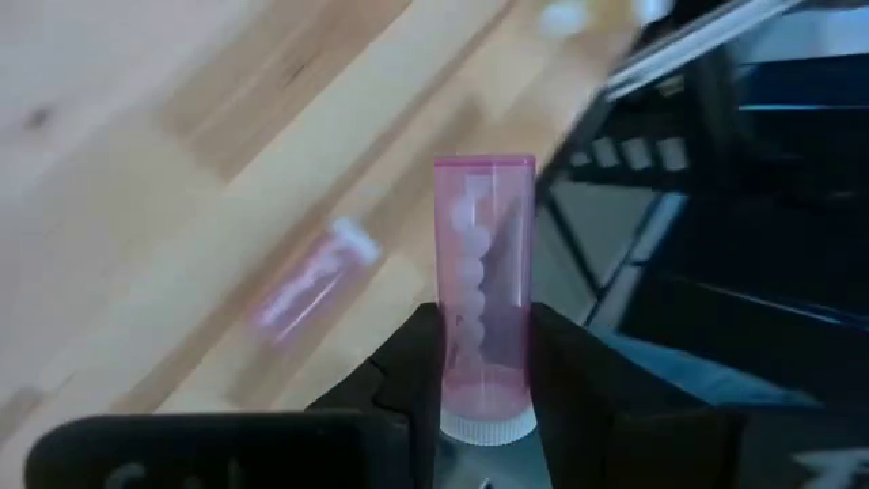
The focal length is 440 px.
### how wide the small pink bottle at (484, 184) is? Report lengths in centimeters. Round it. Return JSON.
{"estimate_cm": 2}

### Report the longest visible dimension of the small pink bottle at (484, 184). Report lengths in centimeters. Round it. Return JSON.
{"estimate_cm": 6}

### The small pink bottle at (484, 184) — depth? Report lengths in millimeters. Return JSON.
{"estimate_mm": 91}

